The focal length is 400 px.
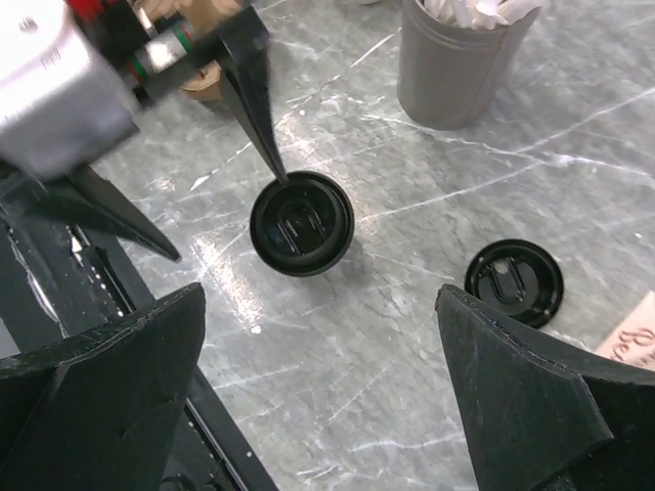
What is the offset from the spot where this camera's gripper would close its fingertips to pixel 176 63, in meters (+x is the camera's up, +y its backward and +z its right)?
(0.098, -0.027, -0.065)

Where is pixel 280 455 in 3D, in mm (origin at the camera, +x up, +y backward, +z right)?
(-211, -397, -54)

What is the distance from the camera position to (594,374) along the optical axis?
0.222ft

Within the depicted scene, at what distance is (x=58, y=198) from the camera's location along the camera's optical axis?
186mm

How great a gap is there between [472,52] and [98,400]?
0.321 meters

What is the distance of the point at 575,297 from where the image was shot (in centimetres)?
39.0

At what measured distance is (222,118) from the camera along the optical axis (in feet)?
1.530

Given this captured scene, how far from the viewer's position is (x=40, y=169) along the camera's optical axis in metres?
0.127

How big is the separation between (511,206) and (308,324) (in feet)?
0.791

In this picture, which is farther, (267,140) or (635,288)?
(635,288)

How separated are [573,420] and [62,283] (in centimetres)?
52.1

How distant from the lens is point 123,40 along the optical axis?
6.34 inches

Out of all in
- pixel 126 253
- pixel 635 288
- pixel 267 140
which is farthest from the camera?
pixel 126 253

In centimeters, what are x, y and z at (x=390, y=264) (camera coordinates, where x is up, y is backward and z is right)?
(-2.2, -41.6, 5.7)

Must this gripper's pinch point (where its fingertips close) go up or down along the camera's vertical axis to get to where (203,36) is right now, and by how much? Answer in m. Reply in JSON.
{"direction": "up", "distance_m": 0.110}

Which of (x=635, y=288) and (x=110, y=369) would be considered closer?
(x=110, y=369)

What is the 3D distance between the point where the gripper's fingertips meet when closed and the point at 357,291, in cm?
26.9

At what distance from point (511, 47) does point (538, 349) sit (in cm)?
30.0

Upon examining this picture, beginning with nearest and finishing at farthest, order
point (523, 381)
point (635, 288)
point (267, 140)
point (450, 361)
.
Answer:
point (523, 381)
point (450, 361)
point (267, 140)
point (635, 288)

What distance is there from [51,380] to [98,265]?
44.4cm

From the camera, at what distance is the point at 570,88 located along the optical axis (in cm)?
42.5

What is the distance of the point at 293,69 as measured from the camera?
46.7 centimetres

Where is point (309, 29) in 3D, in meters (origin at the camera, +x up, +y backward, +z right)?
(0.253, -0.473, -0.030)

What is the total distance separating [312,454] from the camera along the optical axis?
0.394 m

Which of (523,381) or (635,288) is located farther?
(635,288)

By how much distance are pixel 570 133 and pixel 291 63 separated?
1.038ft

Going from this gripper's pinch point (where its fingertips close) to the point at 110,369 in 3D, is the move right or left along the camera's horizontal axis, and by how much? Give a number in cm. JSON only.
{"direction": "left", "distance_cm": 4.4}
